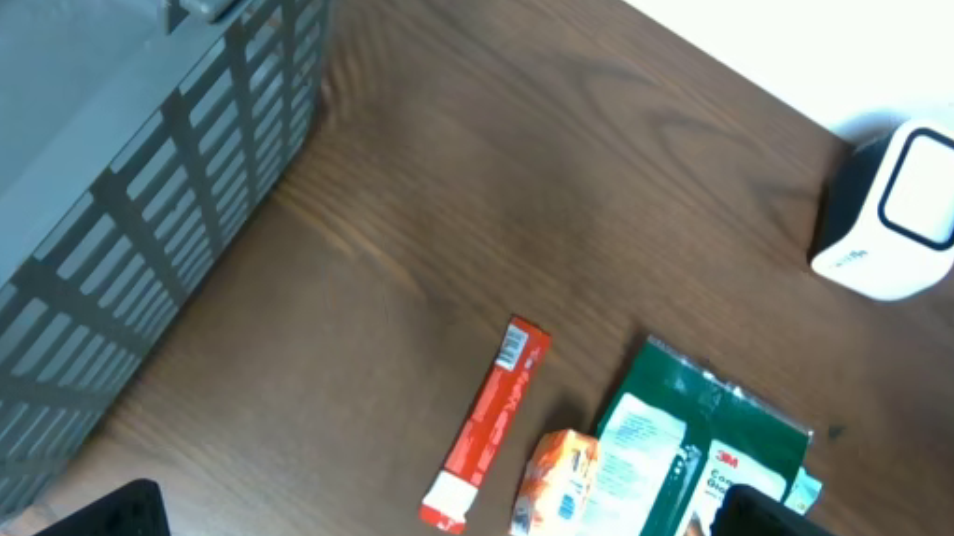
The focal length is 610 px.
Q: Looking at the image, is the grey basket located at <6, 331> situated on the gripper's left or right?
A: Left.
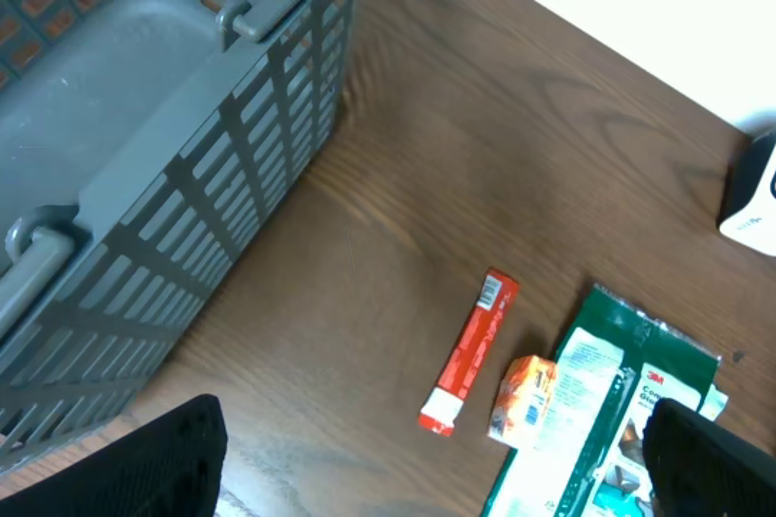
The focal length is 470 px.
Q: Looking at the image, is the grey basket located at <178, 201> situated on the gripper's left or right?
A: Left.
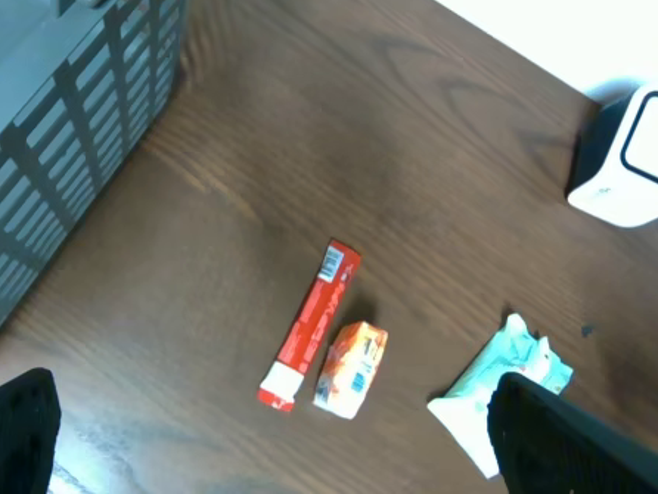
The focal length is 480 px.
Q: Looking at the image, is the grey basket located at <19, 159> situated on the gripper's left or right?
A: Left.
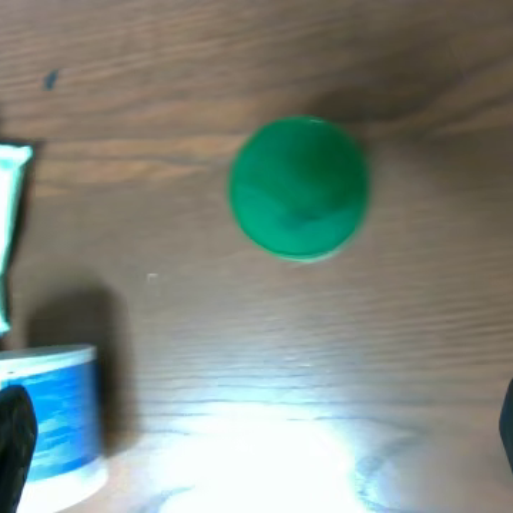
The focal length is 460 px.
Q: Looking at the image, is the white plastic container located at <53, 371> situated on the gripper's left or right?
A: Left.
